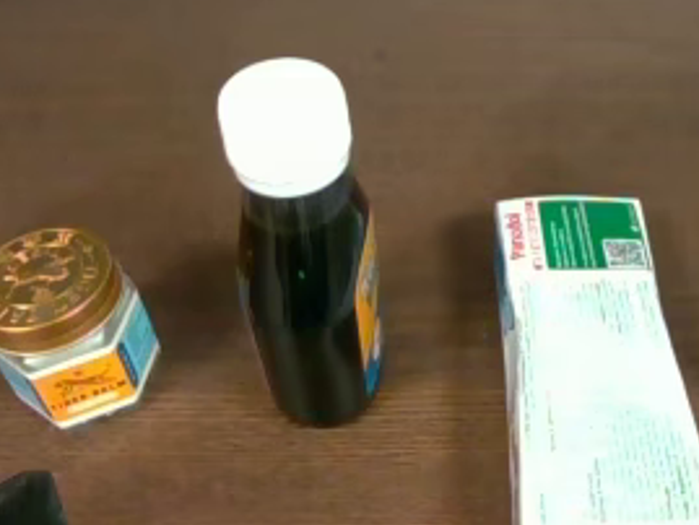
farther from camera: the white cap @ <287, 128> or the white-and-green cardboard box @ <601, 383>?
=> white-and-green cardboard box
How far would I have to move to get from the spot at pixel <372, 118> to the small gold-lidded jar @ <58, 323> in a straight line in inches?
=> 6.9
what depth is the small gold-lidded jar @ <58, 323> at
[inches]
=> 9.7
